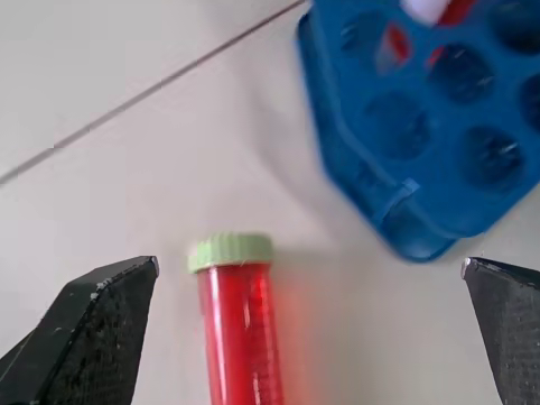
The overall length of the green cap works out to 3 centimeters.
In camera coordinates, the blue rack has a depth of 17 centimeters.
